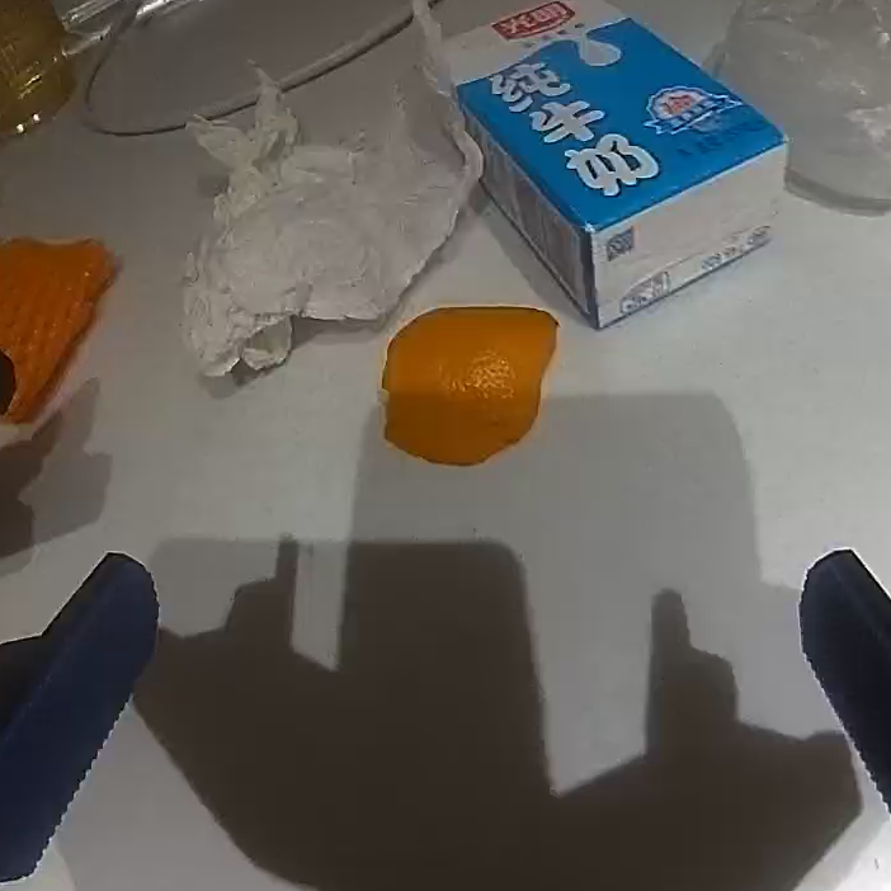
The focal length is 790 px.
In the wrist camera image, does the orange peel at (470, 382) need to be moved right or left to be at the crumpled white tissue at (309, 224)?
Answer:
left
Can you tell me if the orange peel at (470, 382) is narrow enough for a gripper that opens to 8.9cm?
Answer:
Yes
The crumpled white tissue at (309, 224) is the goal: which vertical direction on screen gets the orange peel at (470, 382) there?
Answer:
up
